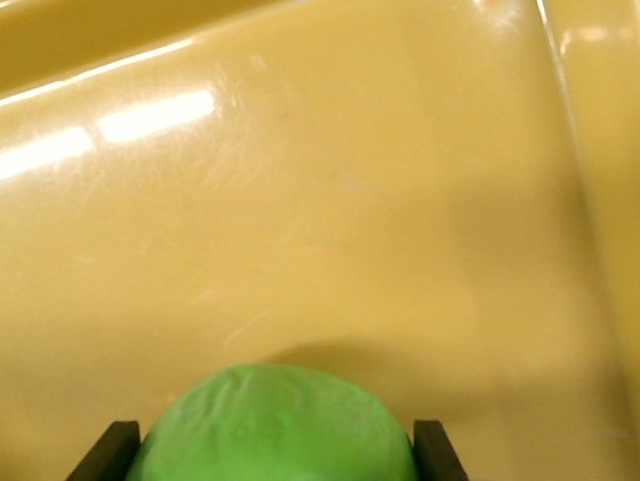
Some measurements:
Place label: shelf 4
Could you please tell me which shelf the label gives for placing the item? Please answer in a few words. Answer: Shelf 4
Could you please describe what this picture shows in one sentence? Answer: A rounded green object with a slightly wrinkled surface sits between two dark gripper fingers, above a shiny yellow tray-like surface with bright light reflections.
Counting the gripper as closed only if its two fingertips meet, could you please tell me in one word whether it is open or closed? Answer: Open
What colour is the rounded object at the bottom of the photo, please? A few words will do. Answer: Bright green
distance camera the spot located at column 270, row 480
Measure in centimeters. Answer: roughly 10.7 cm
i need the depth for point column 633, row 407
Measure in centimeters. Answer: roughly 17.0 cm
